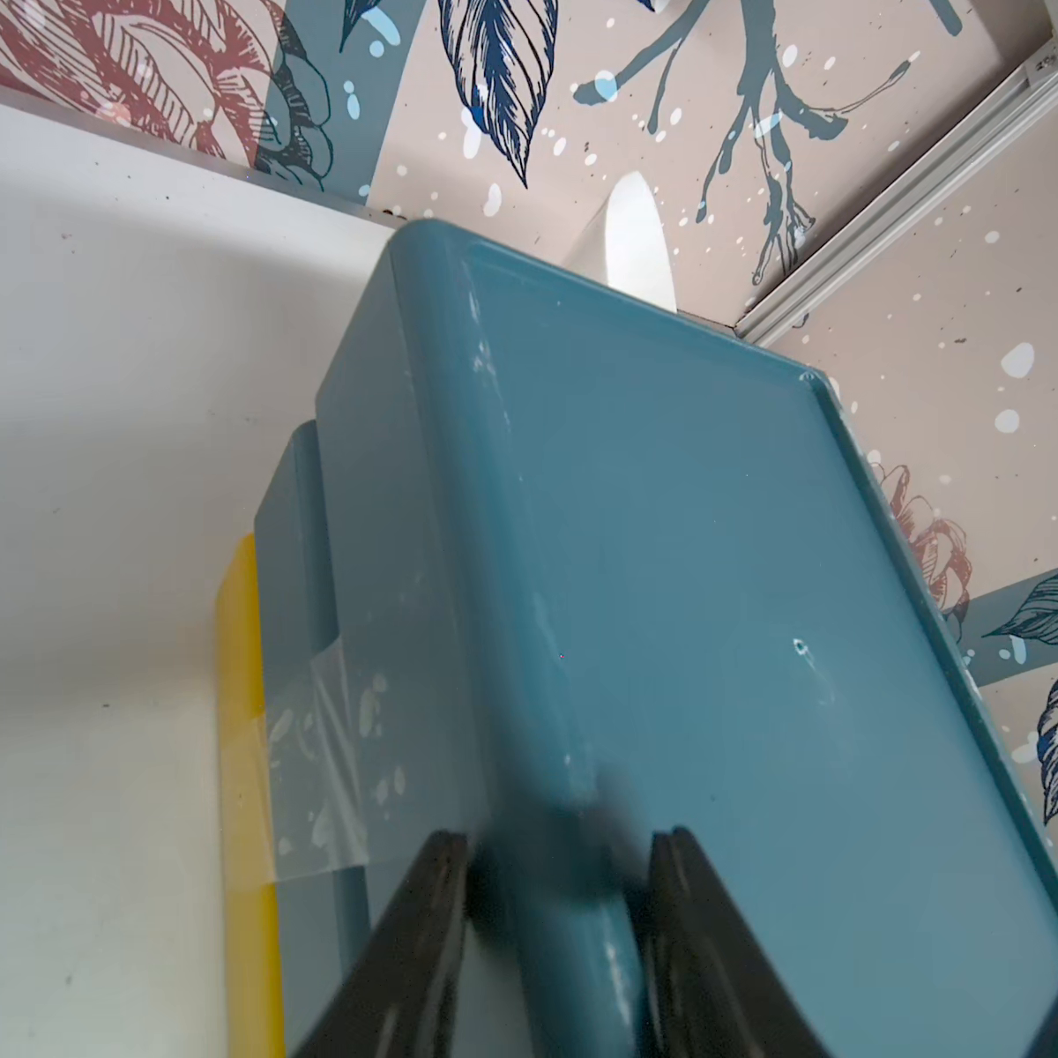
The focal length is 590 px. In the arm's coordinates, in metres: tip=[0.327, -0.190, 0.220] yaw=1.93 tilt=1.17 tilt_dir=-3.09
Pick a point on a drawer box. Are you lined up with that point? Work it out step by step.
Drawer box: at (733, 596)
Where the gripper would land if it went straight down: (561, 853)
Error right in the picture: about 0.055 m
Error up in the picture: about 0.059 m
Picture right, in the arm's axes = (cos(yaw), sin(yaw)) = (cos(1.93), sin(1.93)) = (-0.352, 0.936)
Picture up, in the arm's axes = (-sin(yaw), cos(yaw)) = (-0.936, -0.352)
Move = error right * picture right + error up * picture up = 0.055 * (-0.352, 0.936) + 0.059 * (-0.936, -0.352) = (-0.075, 0.031) m
Goal = tip + move = (0.327, -0.190) + (-0.075, 0.031) = (0.252, -0.159) m
Length of the move = sqrt((-0.075)^2 + 0.031^2) = 0.081 m
Lined up (within 0.02 m)? 0.081 >= 0.02, so no
